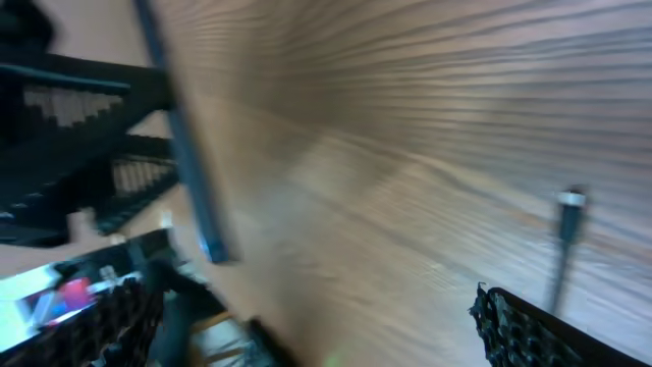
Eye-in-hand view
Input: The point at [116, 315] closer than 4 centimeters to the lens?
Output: No
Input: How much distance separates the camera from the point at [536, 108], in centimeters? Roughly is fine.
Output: 18 centimeters
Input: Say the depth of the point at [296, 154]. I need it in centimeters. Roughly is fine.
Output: 35 centimeters
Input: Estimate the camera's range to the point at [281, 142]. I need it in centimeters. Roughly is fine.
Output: 37 centimeters
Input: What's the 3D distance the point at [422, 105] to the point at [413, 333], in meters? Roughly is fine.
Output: 0.20 meters
